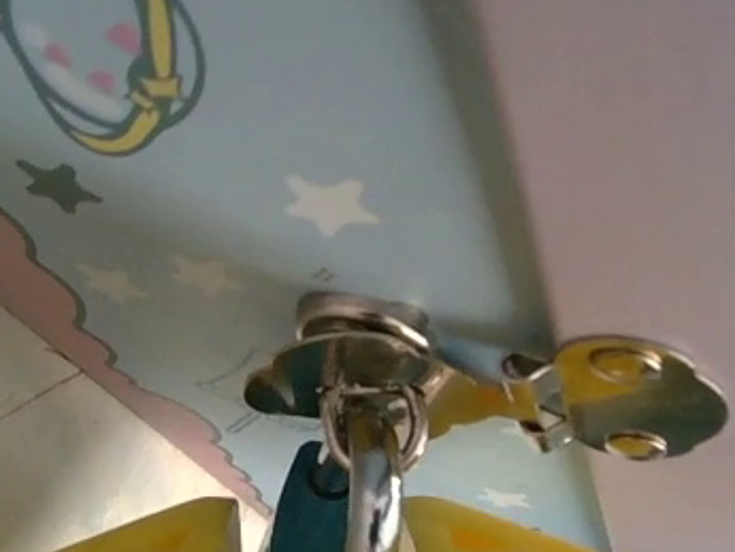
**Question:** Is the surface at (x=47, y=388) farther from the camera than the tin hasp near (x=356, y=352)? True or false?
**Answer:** true

